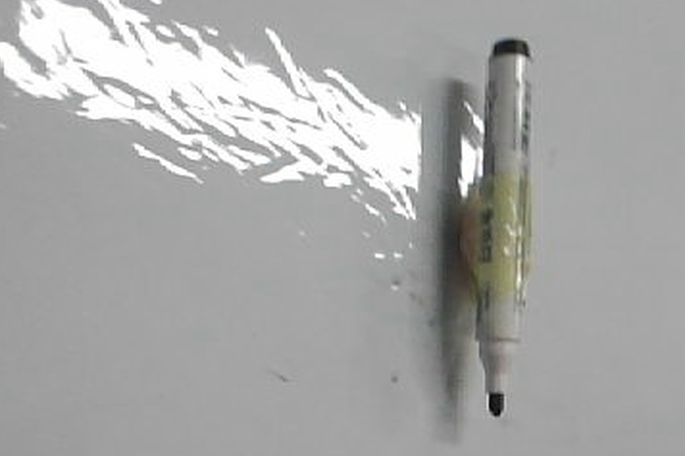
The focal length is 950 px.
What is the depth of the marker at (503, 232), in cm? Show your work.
True size ≈ 12.8 cm
Endpoints: (494, 414), (514, 39)
Size in the image = sqrt((514 - 494)^2 + (414 - 39)^2) = 376 px
Depth = focal length * true size / size in the image = 950 * 12.8 / 376 = 32.3 cm
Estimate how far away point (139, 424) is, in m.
0.27
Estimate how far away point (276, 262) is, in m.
0.30
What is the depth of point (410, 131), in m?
0.33
